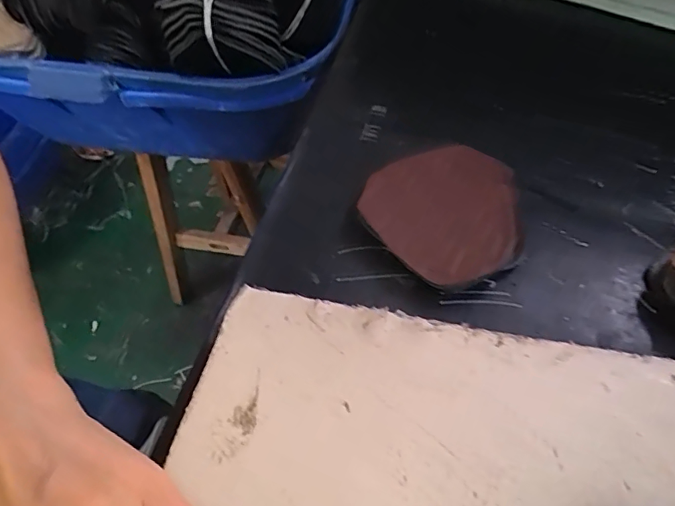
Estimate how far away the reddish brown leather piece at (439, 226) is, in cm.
30.4
